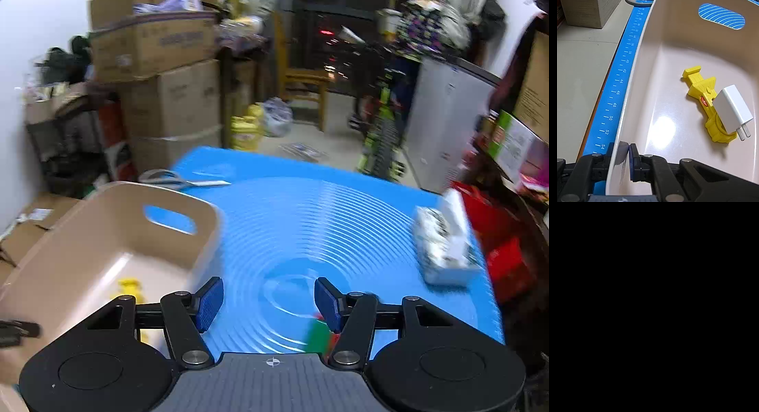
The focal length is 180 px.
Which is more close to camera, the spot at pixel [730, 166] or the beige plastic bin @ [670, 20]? the spot at pixel [730, 166]
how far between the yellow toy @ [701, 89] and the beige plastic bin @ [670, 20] 11.8 centimeters
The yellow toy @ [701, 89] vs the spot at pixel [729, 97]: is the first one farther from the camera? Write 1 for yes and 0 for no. 1
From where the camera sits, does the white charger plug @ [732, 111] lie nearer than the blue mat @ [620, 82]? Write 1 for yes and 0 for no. 1
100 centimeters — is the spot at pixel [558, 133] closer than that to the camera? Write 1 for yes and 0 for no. 1
